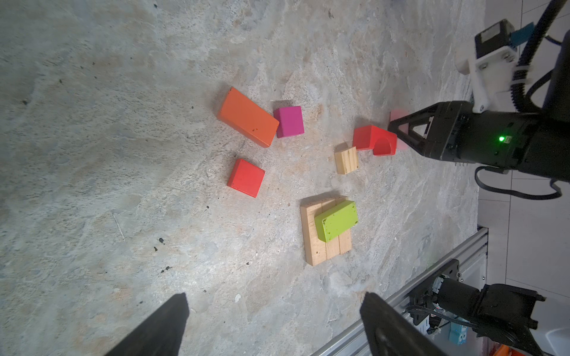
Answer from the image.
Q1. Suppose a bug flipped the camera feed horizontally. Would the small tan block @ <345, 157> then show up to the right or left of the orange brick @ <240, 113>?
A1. left

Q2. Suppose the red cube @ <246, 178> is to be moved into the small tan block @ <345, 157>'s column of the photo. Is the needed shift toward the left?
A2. no

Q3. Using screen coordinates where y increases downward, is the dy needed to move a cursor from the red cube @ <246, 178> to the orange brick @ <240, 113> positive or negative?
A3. negative

